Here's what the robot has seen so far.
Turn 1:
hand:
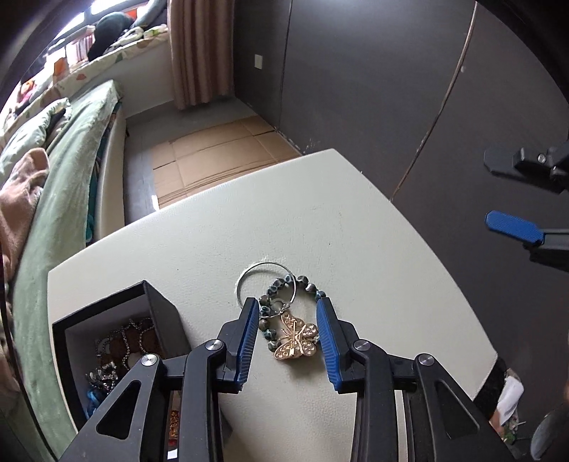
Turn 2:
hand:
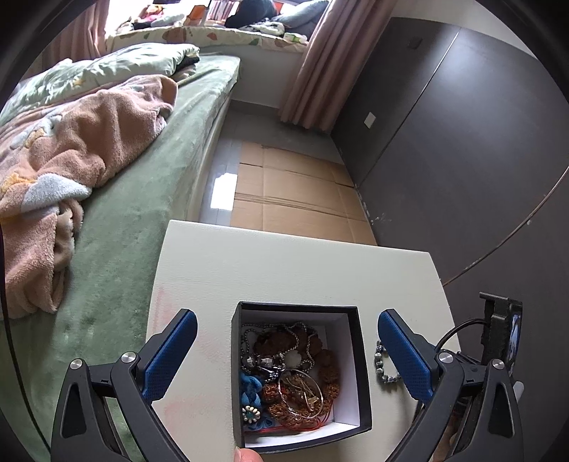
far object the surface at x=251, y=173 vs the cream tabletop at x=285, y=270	The surface at x=251, y=173.
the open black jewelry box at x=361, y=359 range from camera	161 mm.
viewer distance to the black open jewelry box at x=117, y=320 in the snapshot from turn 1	127 mm.
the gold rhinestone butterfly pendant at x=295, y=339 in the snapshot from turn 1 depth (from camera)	156 mm.
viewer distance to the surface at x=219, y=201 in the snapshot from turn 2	870 mm.
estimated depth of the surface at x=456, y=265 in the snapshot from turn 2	583 mm.
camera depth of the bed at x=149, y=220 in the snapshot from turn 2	230 mm.
